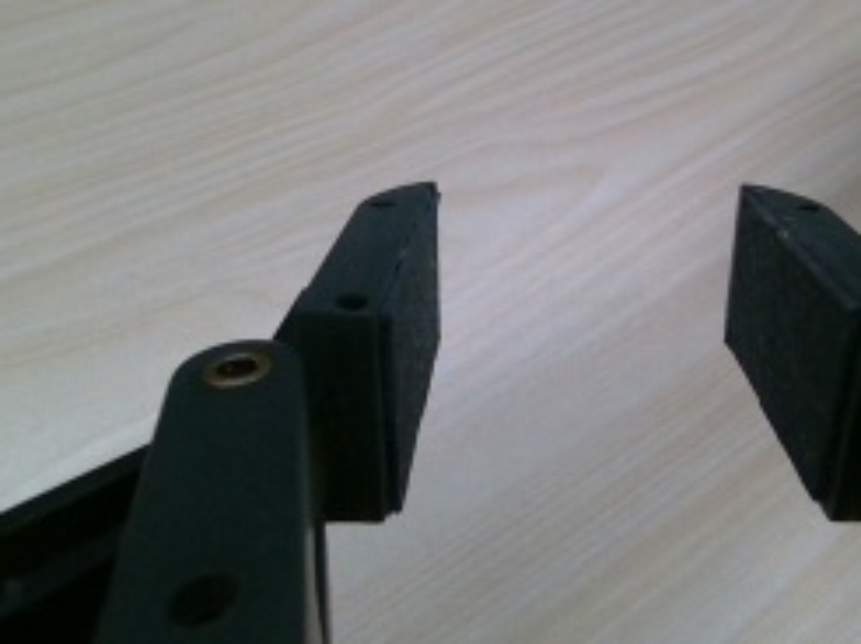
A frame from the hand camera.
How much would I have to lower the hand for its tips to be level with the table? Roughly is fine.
101 mm
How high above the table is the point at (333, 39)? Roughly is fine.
0 mm
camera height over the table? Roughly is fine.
190 mm
